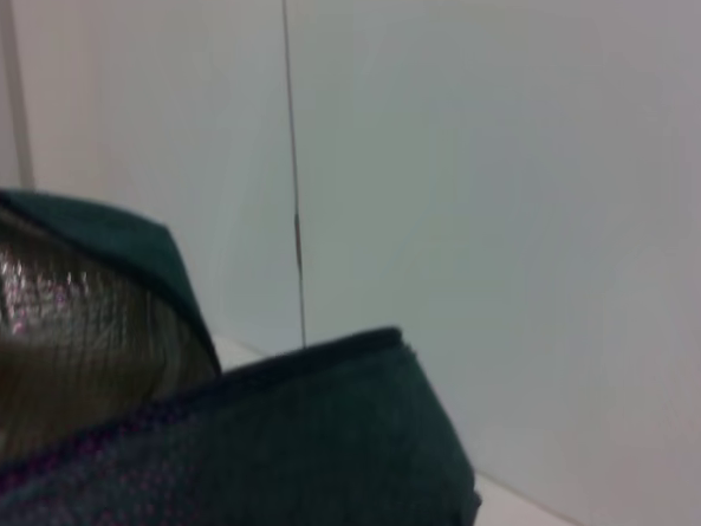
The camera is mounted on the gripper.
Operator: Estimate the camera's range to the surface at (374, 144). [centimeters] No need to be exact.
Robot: ~46 cm.
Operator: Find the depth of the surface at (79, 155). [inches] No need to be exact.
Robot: ~35 in.
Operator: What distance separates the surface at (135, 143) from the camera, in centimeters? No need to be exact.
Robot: ~75 cm.
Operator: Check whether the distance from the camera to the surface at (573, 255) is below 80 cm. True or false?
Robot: True.
